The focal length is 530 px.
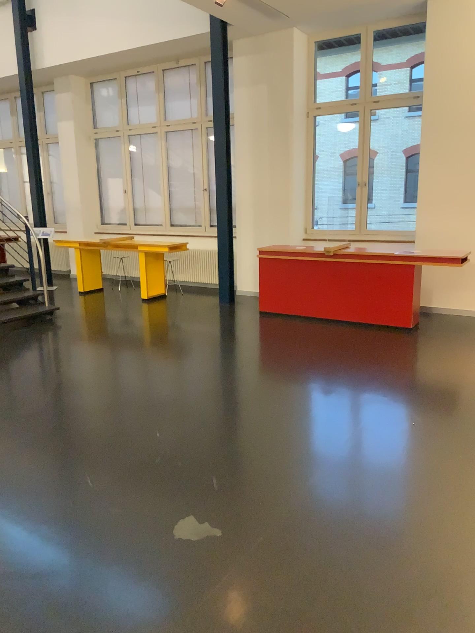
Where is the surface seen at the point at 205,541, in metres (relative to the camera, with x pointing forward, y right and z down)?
(2.43, -0.14, 1.07)

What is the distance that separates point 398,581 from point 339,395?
2.04 meters

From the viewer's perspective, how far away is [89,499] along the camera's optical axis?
2.78m

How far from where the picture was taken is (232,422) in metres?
3.72

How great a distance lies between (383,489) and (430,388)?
1.63 metres

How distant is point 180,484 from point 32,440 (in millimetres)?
1187

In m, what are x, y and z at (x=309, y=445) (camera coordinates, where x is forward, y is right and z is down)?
(3.35, 0.46, 0.86)

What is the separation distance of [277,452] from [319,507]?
63 cm

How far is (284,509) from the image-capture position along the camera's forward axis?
267 cm

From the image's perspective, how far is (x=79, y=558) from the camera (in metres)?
2.32

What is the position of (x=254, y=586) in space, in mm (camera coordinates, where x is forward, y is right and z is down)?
(2137, 74, 1123)

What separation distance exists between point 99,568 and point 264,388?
2317 mm

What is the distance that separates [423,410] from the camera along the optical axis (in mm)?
3797

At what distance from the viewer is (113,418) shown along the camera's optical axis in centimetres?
381

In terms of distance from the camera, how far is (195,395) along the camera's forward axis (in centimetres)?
423

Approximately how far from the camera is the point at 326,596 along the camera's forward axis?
2.08m

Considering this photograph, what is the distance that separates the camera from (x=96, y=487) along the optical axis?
9.50 feet
